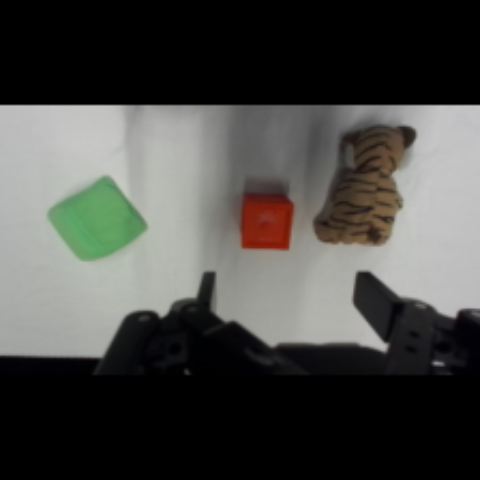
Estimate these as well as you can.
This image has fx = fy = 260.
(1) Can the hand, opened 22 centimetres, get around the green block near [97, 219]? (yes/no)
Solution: Yes
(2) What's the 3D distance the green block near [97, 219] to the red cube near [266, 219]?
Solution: approx 20.3 centimetres
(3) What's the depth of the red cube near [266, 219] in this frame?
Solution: The depth is 29.2 centimetres.
